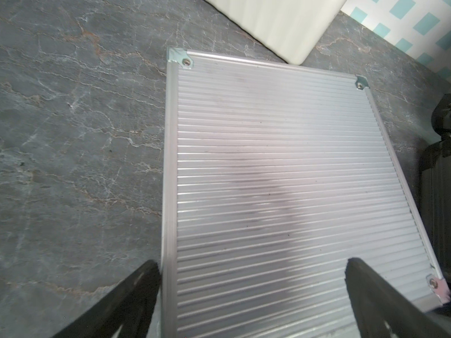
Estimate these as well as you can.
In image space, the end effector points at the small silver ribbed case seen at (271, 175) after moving up.
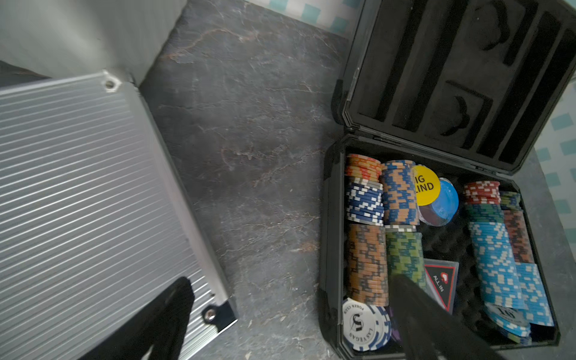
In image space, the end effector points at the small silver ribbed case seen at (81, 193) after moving up.
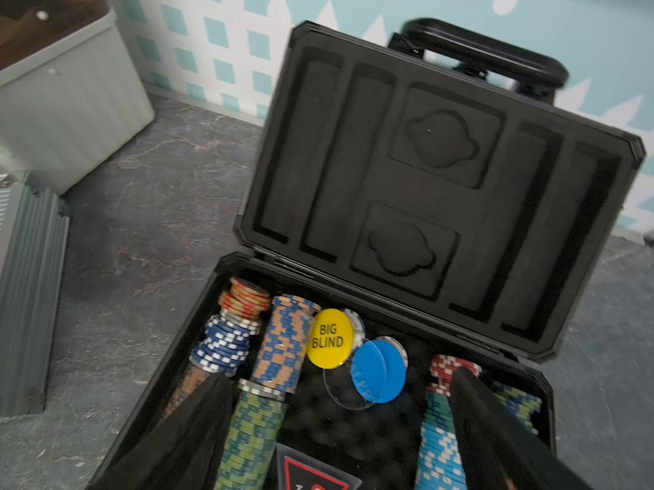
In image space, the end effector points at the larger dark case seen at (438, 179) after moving up.
